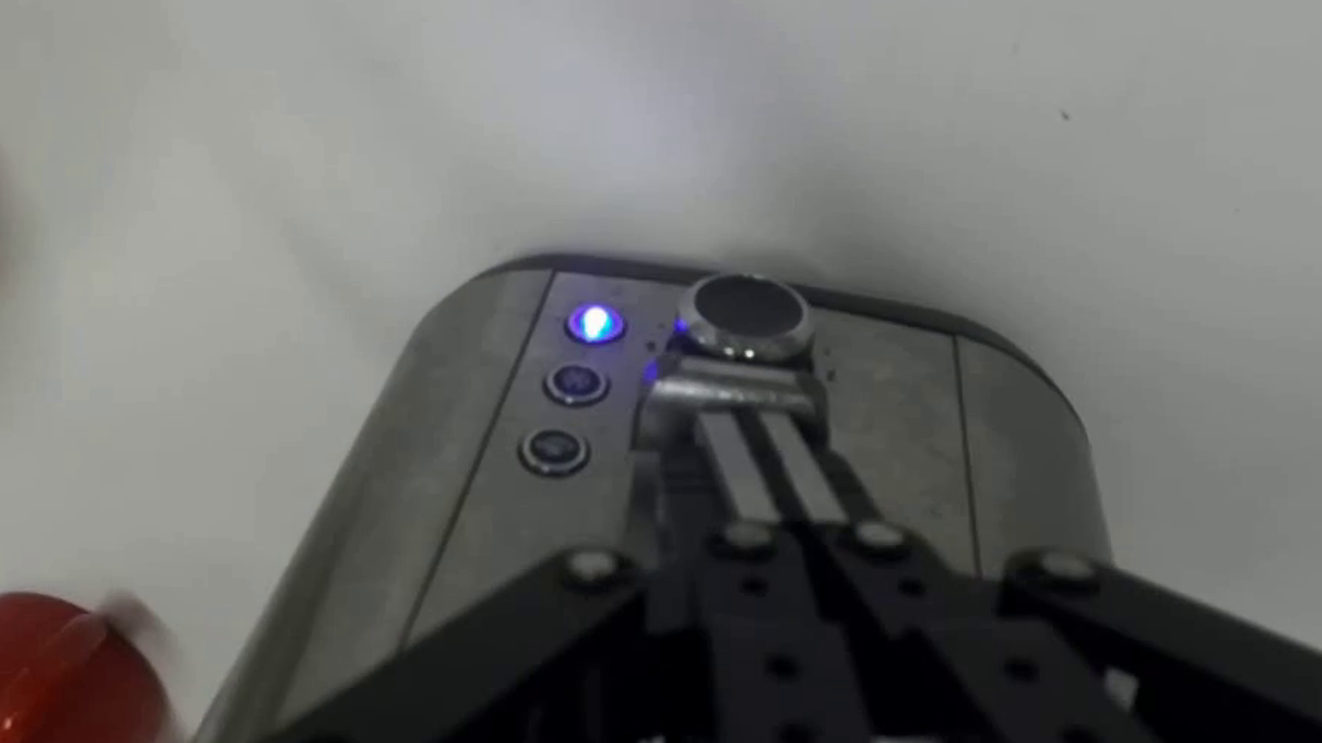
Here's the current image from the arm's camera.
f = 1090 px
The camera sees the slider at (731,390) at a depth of 0.174 metres.
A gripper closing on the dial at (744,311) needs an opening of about 0.022 metres.
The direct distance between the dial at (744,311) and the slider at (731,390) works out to 0.017 metres.
